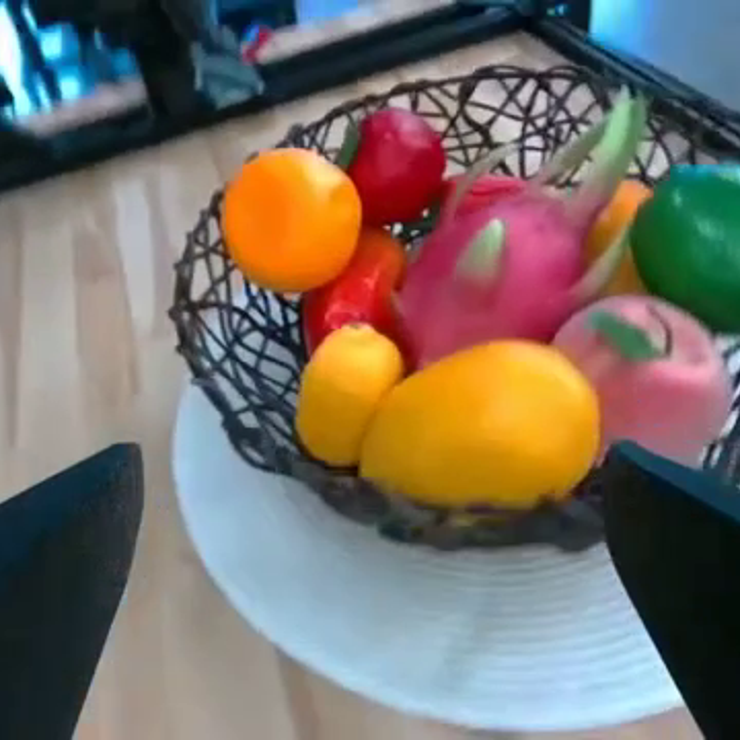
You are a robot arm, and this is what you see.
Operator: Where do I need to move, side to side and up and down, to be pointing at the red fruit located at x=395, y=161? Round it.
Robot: right: 3 cm, then up: 4 cm
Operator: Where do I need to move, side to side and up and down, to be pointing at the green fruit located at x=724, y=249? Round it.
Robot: right: 16 cm, then up: 1 cm
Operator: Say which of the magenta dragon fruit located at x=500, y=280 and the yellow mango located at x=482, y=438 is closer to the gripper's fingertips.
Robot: the yellow mango
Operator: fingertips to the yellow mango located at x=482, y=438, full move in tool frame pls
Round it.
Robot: right: 5 cm, then down: 6 cm, then forward: 13 cm
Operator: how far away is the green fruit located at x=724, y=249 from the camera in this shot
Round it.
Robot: 28 cm
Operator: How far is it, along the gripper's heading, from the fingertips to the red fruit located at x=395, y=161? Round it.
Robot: 28 cm
